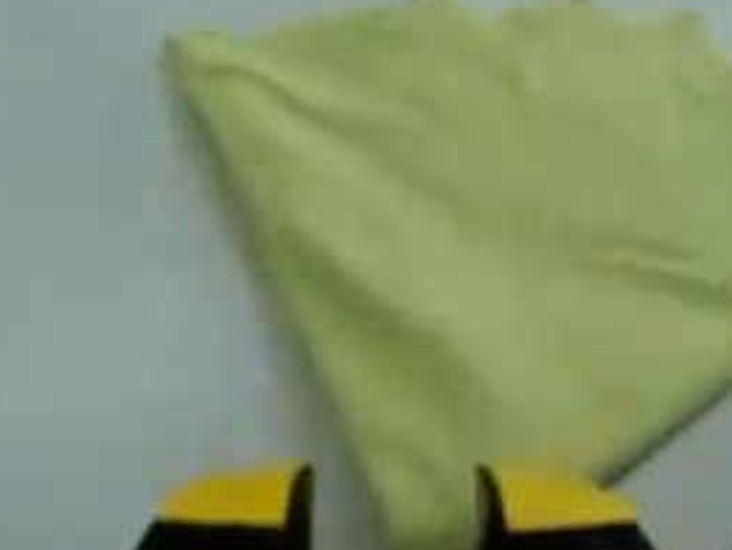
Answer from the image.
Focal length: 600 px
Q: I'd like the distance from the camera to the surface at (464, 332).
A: 0.187 meters
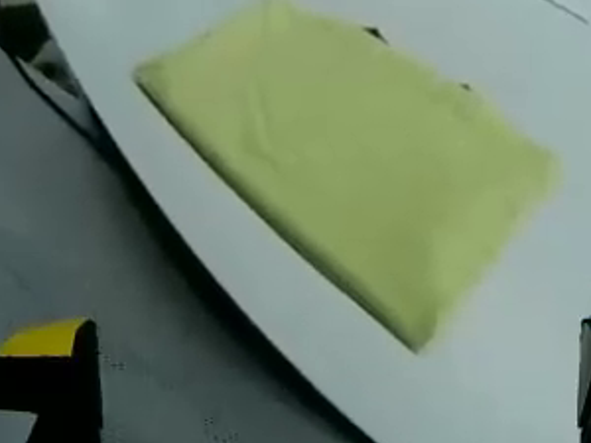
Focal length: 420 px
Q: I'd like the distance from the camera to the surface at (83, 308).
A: 0.280 meters
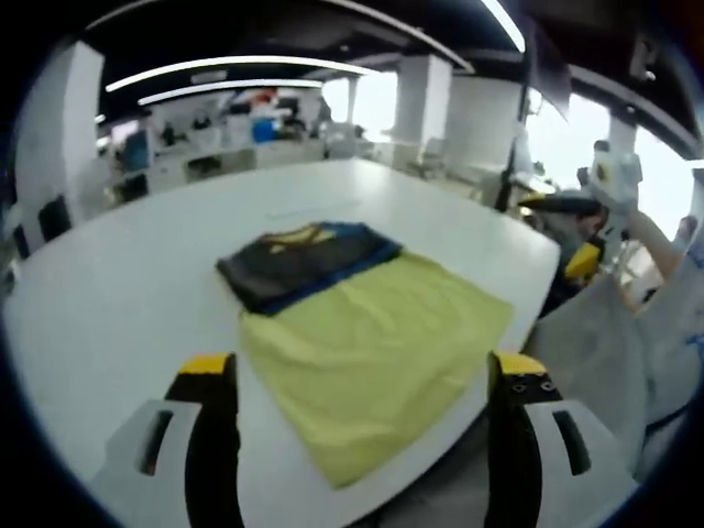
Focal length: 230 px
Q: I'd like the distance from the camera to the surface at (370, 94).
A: 4.316 meters
